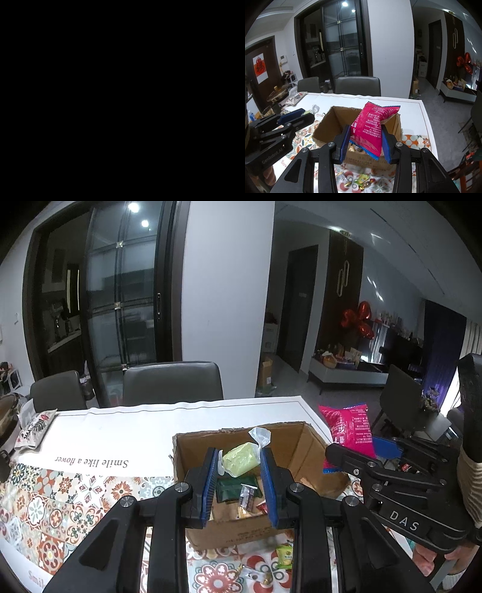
**What depth does the camera see the cardboard box at 304,442 at?**
roughly 33.1 cm

**The point at 205,546 and the point at 265,406: which of them is farther from the lens?**
the point at 265,406

**Can you tell me whether the point at 371,461 or the point at 268,345 is closer to the camera?**
the point at 371,461

